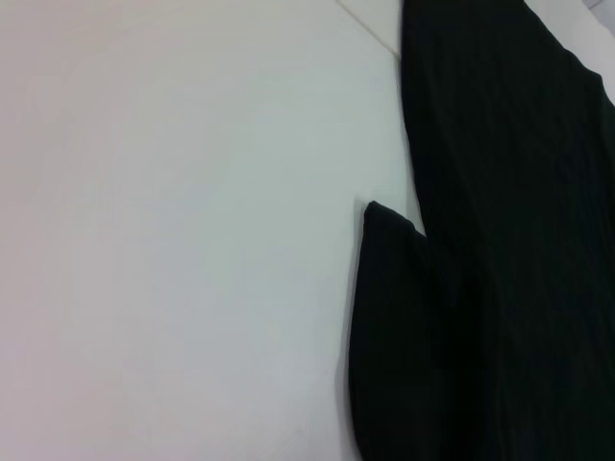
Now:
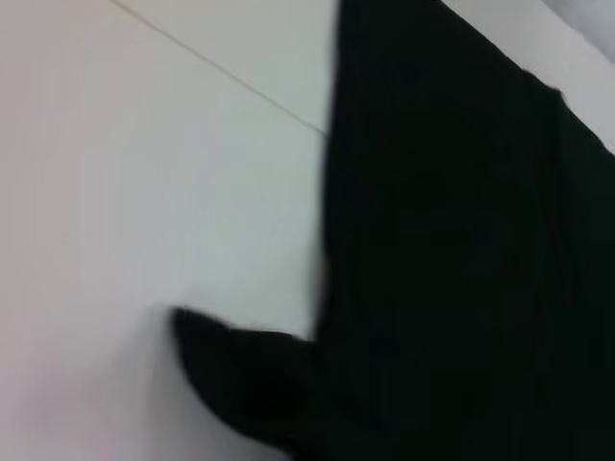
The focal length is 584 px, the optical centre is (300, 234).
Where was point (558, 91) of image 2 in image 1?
[600, 76]
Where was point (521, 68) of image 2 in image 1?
[563, 47]
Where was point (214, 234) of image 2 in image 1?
[304, 117]
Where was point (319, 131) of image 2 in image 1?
[395, 54]
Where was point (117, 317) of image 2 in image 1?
[221, 165]
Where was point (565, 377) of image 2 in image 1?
[613, 332]
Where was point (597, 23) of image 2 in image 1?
out of view
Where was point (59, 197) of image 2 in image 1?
[166, 41]
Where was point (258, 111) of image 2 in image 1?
[339, 18]
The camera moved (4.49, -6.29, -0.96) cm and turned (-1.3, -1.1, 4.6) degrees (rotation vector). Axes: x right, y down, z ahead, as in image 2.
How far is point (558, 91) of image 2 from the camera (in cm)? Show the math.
Match in image 1: (600, 76)
Lens distortion: small
Without the rotation = (600, 76) rotated by (1.3, 1.1, -4.6) degrees = (602, 36)
Parallax in y = 36 - 91 = -55 px
Pixels from centre = 36 - 234 = -198 px
Depth = (focal length × move down - pixels from centre × move ahead) / parallax = (584 × (-6.29) - (-198) × (-0.96)) / (-55) = (-3673.36 - 190.08) / (-55) = -3863.44 / (-55) = 70.2 cm
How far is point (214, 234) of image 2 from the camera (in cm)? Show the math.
Match in image 1: (304, 117)
Lens distortion: small
Without the rotation = (304, 117) rotated by (1.3, 1.1, -4.6) degrees = (305, 103)
Parallax in y = 103 - 234 = -131 px
Pixels from centre = 103 - 234 = -131 px
Depth = (focal length × move down - pixels from centre × move ahead) / parallax = (584 × (-6.29) - (-131) × (-0.96)) / (-131) = (-3673.36 - 125.76) / (-131) = -3799.12 / (-131) = 29.0 cm
